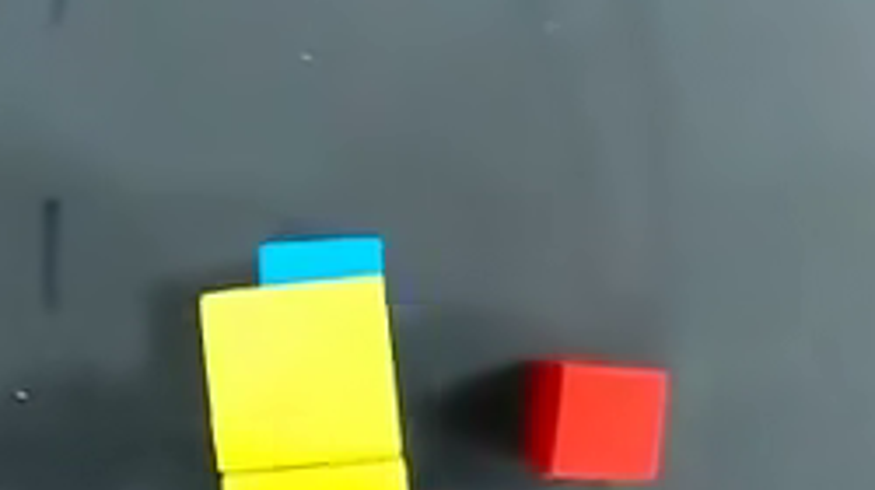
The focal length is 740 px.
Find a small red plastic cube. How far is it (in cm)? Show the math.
Pixel: (589, 411)
Opposite edges: (591, 477), (599, 365)
Size in the image = sqrt((599 - 591)**2 + (477 - 365)**2) = 112 px
True size ~ 2.9 cm
Depth = focal length * true size / size in the image = 740 * 2.9 / 112 = 19.2 cm
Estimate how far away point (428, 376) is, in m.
0.211
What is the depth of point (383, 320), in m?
0.121
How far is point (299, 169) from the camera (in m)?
0.211
